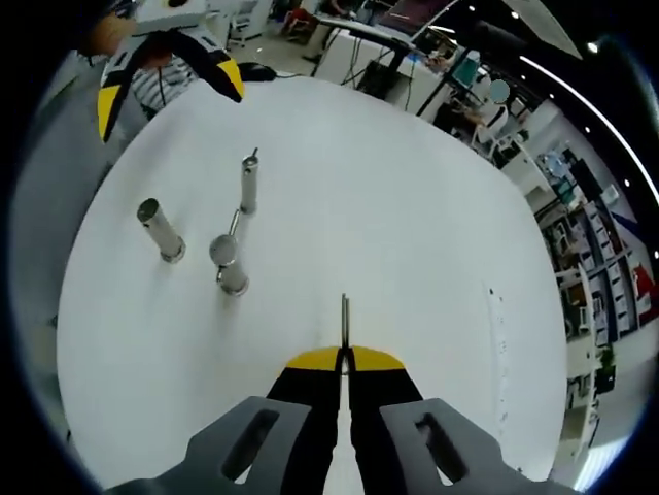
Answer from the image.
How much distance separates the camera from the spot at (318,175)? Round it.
25 cm
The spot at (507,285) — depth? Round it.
32 cm
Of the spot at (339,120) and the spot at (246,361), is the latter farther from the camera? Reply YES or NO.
NO
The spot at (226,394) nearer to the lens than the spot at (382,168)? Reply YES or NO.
YES
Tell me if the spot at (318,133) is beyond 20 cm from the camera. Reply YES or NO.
YES
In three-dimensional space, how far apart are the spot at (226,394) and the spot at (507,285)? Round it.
45 cm
